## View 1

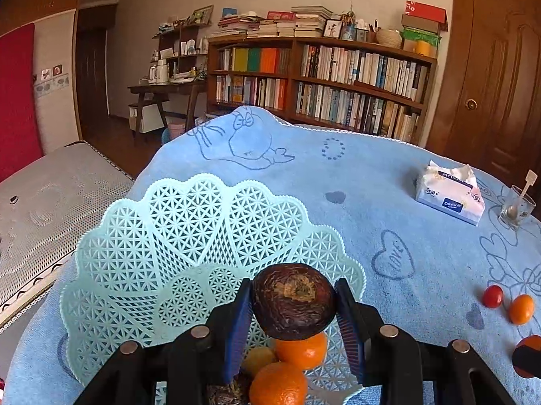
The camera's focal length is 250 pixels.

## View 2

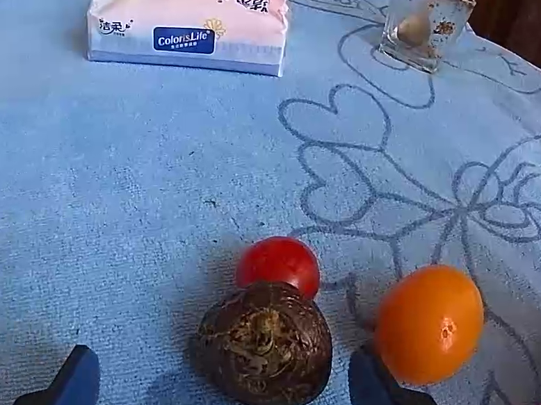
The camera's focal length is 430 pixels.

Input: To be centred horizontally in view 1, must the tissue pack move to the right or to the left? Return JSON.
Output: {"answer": "left"}
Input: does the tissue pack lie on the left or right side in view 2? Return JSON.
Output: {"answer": "left"}
